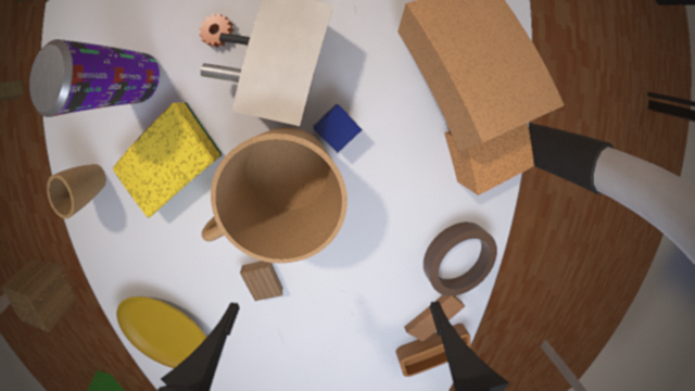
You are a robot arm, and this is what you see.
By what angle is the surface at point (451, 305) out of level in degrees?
1°.
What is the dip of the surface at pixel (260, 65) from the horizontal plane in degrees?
0°.
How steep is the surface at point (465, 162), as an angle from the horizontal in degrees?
89°.
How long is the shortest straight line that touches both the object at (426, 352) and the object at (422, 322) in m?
0.01 m.
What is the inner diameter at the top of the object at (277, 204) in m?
0.09 m.
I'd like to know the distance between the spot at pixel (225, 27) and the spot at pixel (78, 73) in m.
0.14 m.
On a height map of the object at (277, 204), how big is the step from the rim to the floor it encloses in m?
0.08 m.
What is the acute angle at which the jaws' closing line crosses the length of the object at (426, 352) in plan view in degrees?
15°.
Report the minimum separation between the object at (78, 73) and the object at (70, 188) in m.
0.08 m.
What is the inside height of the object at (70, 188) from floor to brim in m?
0.06 m.
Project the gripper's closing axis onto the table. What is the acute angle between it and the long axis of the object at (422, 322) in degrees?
45°.
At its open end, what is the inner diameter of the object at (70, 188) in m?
0.04 m.
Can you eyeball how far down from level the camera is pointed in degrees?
68°.
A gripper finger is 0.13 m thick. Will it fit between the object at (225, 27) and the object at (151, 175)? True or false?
False.
